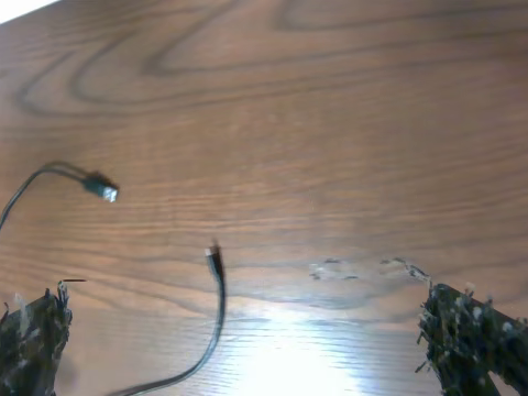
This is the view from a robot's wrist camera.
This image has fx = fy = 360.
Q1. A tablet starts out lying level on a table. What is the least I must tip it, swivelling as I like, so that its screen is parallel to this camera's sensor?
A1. Around 18°.

